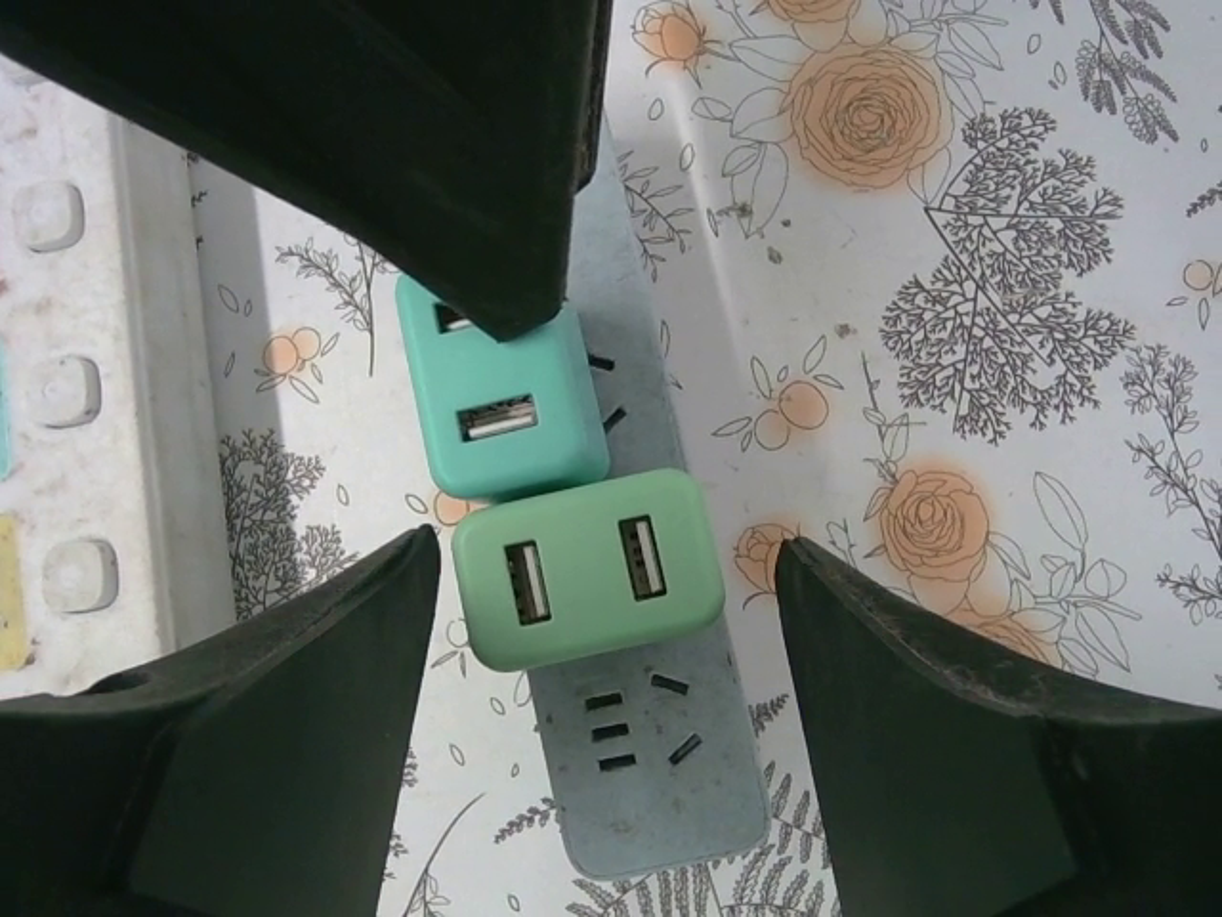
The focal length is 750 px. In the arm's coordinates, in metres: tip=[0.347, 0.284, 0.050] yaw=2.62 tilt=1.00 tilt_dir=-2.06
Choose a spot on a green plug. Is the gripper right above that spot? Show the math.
Green plug: at (585, 562)
Spot straight below the gripper: (606, 552)
Offset right in the picture ≈ 0.000 m
Offset up in the picture ≈ -0.001 m
Picture right, in the arm's axes = (cos(yaw), sin(yaw)) = (cos(2.62), sin(2.62)) = (-0.867, 0.498)
Picture up, in the arm's axes = (-sin(yaw), cos(yaw)) = (-0.498, -0.867)
Move = offset right × picture right + offset up × picture up = 0.000 × (-0.867, 0.498) + (-0.001) × (-0.498, -0.867) = (0.000, 0.001) m
Target = tip + move = (0.347, 0.284) + (0.000, 0.001) = (0.347, 0.285) m
Distance to move = √(0.000² + 0.001²) = 0.001 m
Lined up (within 0.02 m)? 0.001 < 0.02, so yes
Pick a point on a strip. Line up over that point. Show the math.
Strip: at (659, 814)
Spot straight below the gripper: (606, 552)
Offset right in the picture ≈ 0.011 m
Offset up in the picture ≈ -0.054 m
Picture right, in the arm's axes = (cos(yaw), sin(yaw)) = (cos(2.62), sin(2.62)) = (-0.867, 0.498)
Picture up, in the arm's axes = (-sin(yaw), cos(yaw)) = (-0.498, -0.867)
Move = offset right × picture right + offset up × picture up = 0.011 × (-0.867, 0.498) + (-0.054) × (-0.498, -0.867) = (0.017, 0.052) m
Target = tip + move = (0.347, 0.284) + (0.017, 0.052) = (0.364, 0.336) m
Distance to move = √(0.017² + 0.052²) = 0.055 m
Lined up before the move (within 0.02 m)? 0.055 ≥ 0.02, so no
